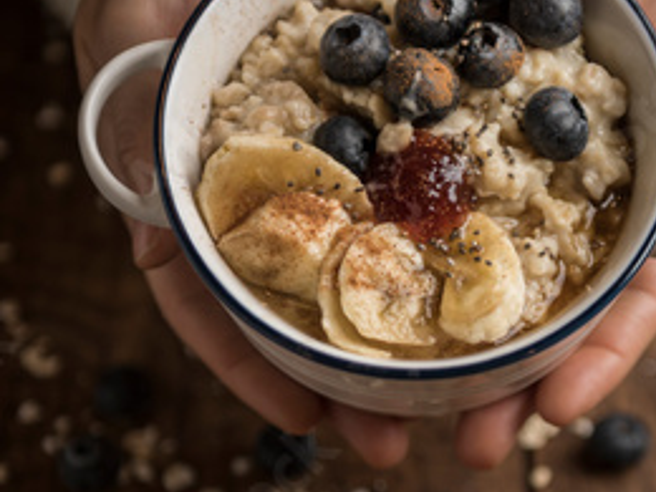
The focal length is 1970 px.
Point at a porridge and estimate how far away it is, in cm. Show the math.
Pixel: (420, 160)
Endpoints: (208, 215), (621, 109)
Size in the image = √((621 - 208)² + (215 - 109)²) = 426 px
Physical size ≈ 10.6 cm
Distance = focal length × physical size / size in the image = 1970 × 10.6 / 426 = 49.0 cm
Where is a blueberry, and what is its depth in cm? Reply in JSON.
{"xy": [435, 11], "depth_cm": 49.3}
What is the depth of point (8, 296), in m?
0.616
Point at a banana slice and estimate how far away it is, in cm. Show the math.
Pixel: (268, 177)
Endpoints: (200, 182), (357, 177)
Size in the image = √((357 - 200)² + (182 - 177)²) = 157 px
Physical size ≈ 3.9 cm
Distance = focal length × physical size / size in the image = 1970 × 3.9 / 157 = 48.9 cm
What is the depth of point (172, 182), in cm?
48.0
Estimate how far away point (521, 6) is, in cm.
49.7
